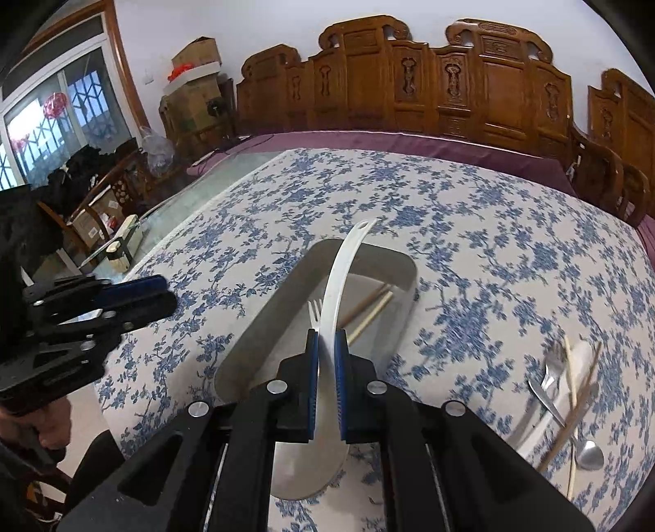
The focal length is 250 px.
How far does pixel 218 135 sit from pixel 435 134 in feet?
4.815

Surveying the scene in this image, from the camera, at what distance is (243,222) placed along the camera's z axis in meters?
0.465

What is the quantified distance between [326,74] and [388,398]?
1.557 metres

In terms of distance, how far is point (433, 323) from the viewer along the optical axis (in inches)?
9.81

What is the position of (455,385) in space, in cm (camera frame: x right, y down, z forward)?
(12.1, 10.3, 19.8)

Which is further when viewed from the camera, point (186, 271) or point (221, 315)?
point (186, 271)

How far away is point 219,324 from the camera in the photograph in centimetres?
30.4

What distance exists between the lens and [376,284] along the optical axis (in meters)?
0.297

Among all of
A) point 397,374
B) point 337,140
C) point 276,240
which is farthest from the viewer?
point 337,140

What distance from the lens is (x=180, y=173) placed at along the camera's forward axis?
1.507 metres

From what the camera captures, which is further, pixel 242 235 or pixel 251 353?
pixel 242 235

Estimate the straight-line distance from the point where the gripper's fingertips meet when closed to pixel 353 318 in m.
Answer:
0.145

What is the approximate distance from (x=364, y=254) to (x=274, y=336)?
0.442 ft

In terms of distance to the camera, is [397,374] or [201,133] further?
[201,133]

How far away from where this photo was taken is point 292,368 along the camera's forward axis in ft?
0.305

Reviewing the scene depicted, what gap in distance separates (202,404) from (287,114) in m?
1.706

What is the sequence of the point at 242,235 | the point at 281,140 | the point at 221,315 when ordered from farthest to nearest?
the point at 281,140 > the point at 242,235 > the point at 221,315

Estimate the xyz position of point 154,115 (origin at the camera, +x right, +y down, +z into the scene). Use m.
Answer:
(-1.402, -1.320, 1.387)

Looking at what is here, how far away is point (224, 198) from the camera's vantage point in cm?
57.9

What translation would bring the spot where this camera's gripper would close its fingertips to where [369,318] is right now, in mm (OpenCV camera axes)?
(45, 9, 139)

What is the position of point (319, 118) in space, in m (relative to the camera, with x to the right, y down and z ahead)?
(-0.041, -0.927, 1.272)

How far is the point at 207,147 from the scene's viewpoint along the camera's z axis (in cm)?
150.2

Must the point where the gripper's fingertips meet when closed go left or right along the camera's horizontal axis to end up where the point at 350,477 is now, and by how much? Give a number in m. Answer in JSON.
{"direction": "right", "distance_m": 0.019}

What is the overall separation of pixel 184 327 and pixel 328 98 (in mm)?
1399

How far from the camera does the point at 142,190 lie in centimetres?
110.0

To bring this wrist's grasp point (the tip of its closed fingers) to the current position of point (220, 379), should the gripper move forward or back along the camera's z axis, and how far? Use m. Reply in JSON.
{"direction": "forward", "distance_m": 0.066}

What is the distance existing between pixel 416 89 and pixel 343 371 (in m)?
1.303
